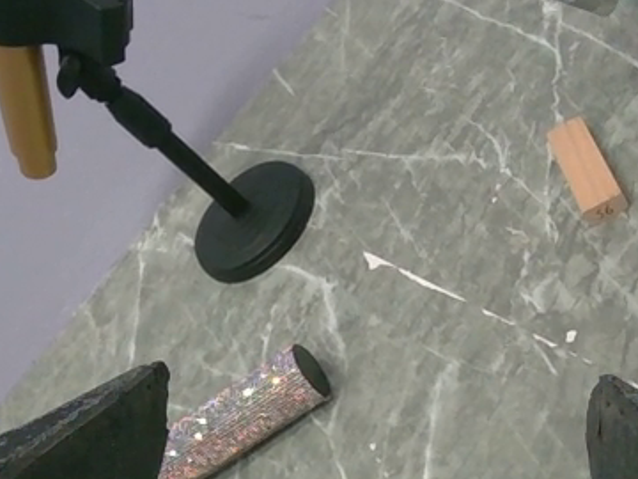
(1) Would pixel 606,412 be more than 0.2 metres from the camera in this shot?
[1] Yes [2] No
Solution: 2
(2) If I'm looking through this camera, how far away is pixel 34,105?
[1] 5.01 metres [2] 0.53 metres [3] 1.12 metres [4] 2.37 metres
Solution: 2
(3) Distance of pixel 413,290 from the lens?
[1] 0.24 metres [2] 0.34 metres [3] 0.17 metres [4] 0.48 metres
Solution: 4
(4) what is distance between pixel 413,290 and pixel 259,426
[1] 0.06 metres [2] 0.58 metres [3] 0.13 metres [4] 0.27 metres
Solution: 3
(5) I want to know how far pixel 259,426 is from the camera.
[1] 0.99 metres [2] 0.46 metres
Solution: 2
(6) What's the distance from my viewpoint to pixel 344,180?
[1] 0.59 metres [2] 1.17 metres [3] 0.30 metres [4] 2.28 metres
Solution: 1
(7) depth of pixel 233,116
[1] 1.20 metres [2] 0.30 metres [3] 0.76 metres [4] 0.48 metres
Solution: 3
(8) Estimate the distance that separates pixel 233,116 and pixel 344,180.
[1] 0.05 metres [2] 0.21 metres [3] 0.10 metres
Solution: 2
